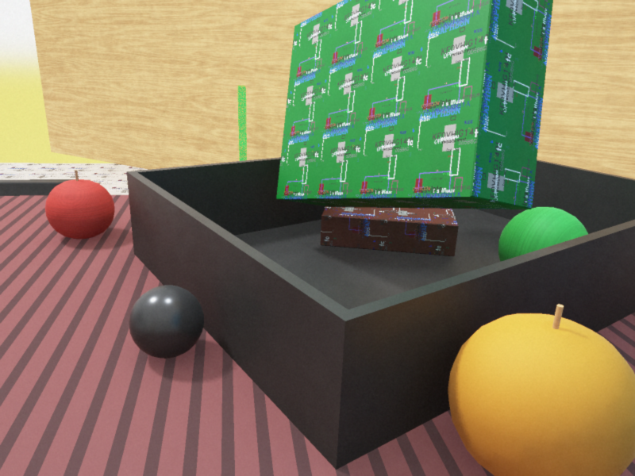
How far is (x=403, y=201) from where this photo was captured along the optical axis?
36.1cm

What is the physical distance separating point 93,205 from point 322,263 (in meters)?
0.216

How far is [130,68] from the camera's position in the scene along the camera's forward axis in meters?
4.242

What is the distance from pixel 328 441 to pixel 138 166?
464.7cm

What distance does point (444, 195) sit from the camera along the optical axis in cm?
30.2

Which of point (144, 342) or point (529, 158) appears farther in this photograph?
point (529, 158)

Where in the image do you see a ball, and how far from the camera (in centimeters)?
(166, 321), 28.1 centimeters

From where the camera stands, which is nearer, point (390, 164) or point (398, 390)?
point (398, 390)

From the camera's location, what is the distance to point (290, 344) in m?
0.241

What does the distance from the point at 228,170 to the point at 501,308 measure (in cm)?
29.4

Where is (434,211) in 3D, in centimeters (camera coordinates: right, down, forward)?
(11.5, -2.6, 49.7)

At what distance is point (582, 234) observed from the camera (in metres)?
0.372

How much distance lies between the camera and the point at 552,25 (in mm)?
2737

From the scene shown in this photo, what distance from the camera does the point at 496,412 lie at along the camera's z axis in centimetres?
19.5

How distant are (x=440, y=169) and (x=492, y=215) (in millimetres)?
321

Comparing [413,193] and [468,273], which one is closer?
[468,273]

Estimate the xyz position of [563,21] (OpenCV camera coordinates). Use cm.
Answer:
(131.2, -115.9, 270.7)

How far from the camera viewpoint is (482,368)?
206 millimetres
